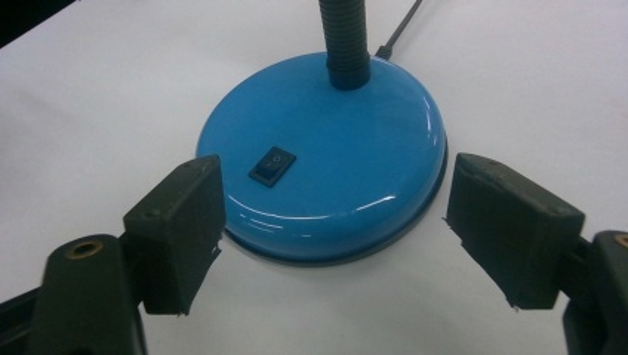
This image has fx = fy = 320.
Prompt: Is the black rocker switch near (271, 163) too wide to fit between gripper fingers that open to 0.9 cm? Reply YES or NO.
Response: YES

Prompt: Compared to the black gooseneck near (344, 37), is the black rocker switch near (271, 163) down or up on screen?
Response: down

